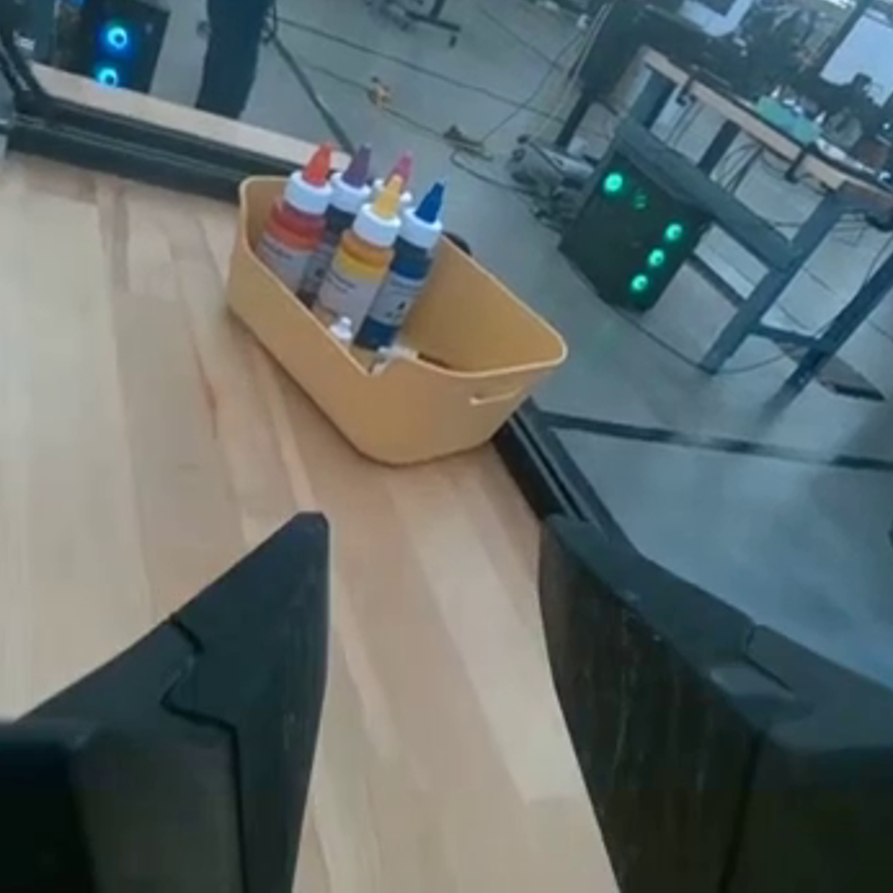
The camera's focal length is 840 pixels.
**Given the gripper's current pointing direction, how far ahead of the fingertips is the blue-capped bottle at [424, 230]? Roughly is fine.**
Something like 0.44 m.

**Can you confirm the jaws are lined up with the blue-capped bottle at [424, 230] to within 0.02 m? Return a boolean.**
false

